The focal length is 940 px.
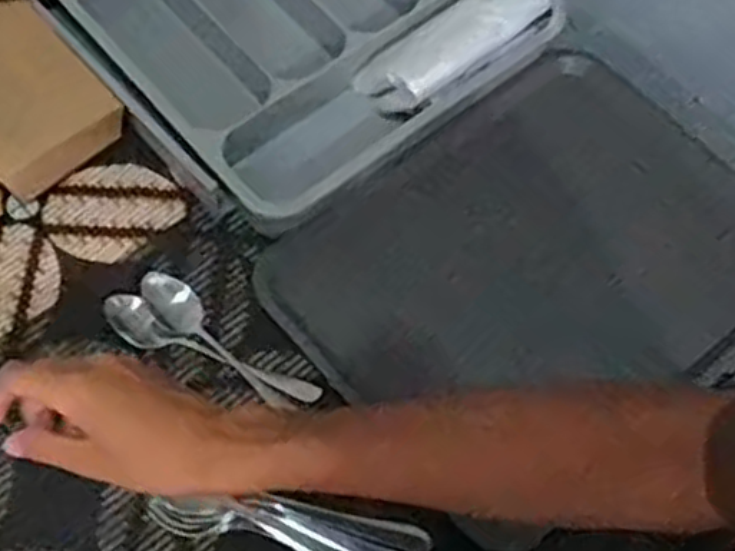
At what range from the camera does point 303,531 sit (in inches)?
24.25

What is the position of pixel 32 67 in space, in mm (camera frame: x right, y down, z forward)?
(-270, -167, 753)

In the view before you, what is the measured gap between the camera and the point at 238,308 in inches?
27.32

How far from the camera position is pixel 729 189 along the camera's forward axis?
0.765 meters

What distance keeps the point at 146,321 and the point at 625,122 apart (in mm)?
419

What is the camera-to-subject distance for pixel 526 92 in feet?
2.552

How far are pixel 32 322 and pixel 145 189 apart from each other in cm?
13.7

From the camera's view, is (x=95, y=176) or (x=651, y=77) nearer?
(x=95, y=176)

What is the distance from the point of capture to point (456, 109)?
0.751 m

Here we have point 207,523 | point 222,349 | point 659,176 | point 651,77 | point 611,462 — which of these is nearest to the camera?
point 611,462

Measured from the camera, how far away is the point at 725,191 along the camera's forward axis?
30.07 inches

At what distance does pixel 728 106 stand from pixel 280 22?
15.23 inches

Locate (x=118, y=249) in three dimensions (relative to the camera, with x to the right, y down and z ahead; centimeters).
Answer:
(-19.1, -2.0, 71.7)

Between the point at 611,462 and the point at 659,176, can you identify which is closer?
the point at 611,462

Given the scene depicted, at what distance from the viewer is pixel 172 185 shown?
2.443ft

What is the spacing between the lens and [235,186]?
0.694 m

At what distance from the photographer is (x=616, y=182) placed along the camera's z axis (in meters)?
0.760

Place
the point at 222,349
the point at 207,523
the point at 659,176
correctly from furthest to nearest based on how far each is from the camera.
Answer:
the point at 659,176 > the point at 222,349 > the point at 207,523

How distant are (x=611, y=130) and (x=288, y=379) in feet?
1.104

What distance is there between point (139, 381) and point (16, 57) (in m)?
0.359

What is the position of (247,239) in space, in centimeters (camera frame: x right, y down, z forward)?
(-9.2, -2.7, 72.1)

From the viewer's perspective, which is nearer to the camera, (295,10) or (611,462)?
(611,462)

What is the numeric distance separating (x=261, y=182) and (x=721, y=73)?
1.288 feet
